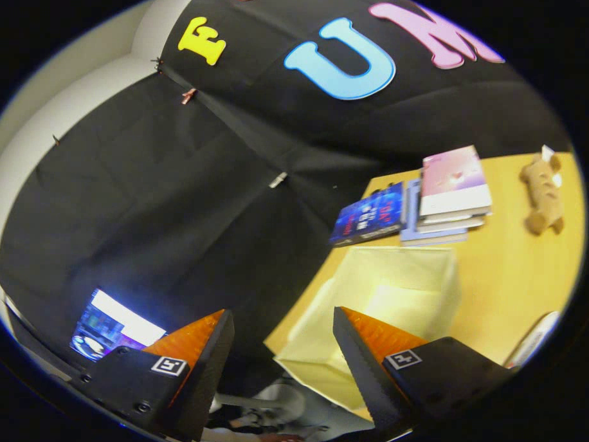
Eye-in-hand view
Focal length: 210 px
(1) Depth reading at the point at 191,208?
a: 90 cm
b: 162 cm
Solution: a
(2) Can you tell if the point at 186,170 is closer to the camera than the point at 254,166?
a: Yes
b: No
Solution: a
(3) How far is the point at 191,239 from where the picture was taken?
a: 88 cm
b: 132 cm
Solution: a
(4) The point at 220,158 is how far from the camera?
a: 49 cm
b: 100 cm
Solution: b
(5) Tell me the distance between the camera and the point at 316,256.
a: 54 cm
b: 119 cm
Solution: b
(6) Less than 40 cm between the lens and the point at 350,130?
a: No
b: Yes
Solution: a
